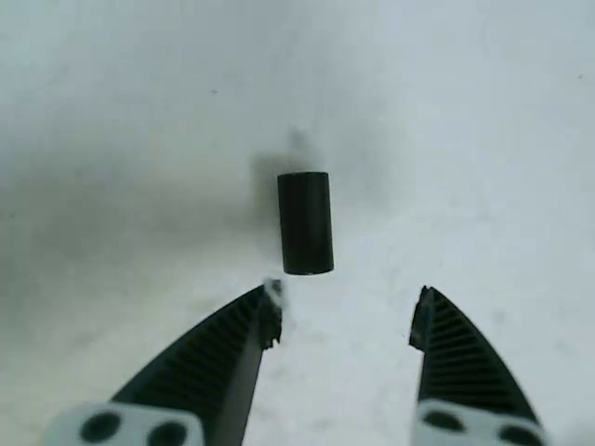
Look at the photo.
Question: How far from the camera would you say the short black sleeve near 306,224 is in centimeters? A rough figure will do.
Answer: 14 cm

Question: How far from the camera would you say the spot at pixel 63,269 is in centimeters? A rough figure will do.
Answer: 13 cm

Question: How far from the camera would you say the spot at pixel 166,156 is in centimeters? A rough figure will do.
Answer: 13 cm

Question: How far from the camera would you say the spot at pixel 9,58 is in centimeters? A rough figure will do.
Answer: 12 cm

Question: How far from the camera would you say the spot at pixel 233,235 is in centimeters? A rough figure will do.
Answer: 14 cm

